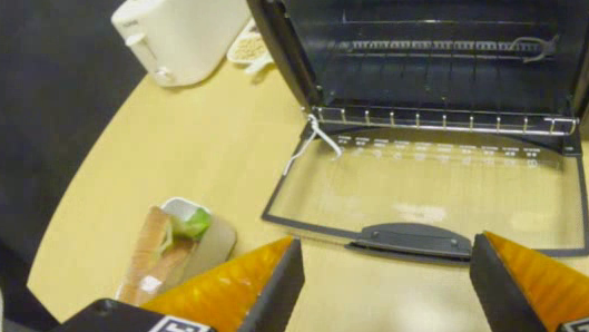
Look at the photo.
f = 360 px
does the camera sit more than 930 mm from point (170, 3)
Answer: No
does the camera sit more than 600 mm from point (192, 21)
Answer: No
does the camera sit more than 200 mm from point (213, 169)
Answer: Yes
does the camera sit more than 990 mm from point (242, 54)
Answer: No
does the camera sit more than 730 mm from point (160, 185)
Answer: No
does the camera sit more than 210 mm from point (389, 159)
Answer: Yes
